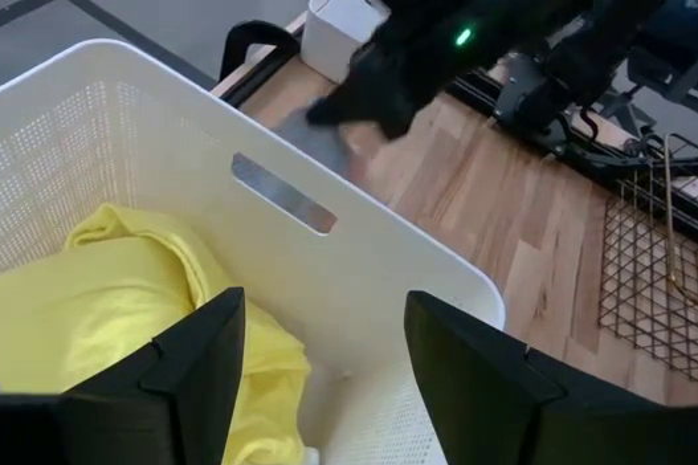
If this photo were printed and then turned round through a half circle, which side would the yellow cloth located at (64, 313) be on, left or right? Right
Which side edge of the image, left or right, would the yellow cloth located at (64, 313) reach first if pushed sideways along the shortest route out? Left
